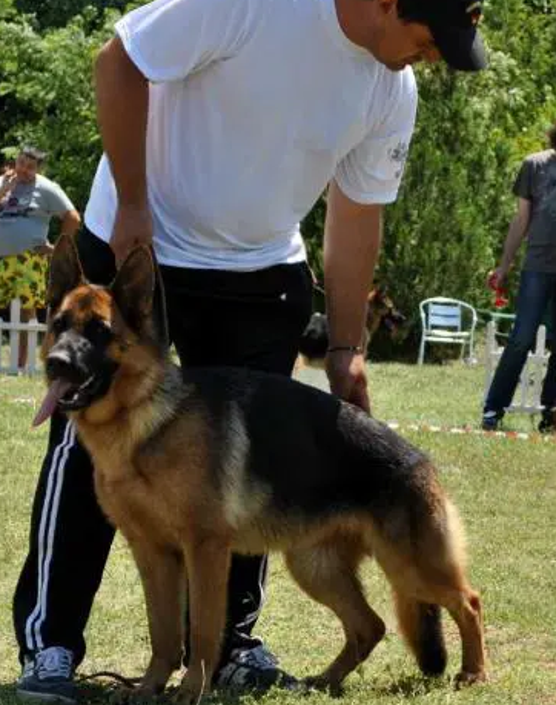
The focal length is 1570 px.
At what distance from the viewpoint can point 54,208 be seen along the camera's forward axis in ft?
49.8

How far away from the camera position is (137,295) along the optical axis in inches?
178

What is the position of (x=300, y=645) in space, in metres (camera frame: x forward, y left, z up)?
(5.87, -0.08, -1.09)

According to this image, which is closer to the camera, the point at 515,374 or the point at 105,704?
the point at 105,704

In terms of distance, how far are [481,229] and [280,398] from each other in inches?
726

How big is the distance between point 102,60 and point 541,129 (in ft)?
74.3

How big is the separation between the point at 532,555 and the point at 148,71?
4046 millimetres

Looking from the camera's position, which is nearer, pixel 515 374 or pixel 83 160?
pixel 515 374

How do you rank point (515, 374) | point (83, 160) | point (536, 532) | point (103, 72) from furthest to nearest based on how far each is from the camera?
point (83, 160)
point (515, 374)
point (536, 532)
point (103, 72)

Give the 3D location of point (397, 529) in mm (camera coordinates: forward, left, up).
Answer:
(4962, -374, -556)

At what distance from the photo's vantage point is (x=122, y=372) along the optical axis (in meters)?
4.55

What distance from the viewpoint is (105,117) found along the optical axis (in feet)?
15.2

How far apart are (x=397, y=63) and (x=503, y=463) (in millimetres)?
6100

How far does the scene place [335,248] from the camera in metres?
5.44

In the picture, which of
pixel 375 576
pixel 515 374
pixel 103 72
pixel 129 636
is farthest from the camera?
pixel 515 374

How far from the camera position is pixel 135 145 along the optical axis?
464 cm

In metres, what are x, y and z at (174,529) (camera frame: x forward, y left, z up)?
(4.65, 0.31, -0.52)

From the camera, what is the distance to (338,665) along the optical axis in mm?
5240

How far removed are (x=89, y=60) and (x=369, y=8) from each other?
73.0 feet

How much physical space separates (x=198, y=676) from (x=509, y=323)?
20112 millimetres

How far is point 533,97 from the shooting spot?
27893 millimetres

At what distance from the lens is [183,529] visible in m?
4.63

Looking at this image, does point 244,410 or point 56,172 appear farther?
point 56,172
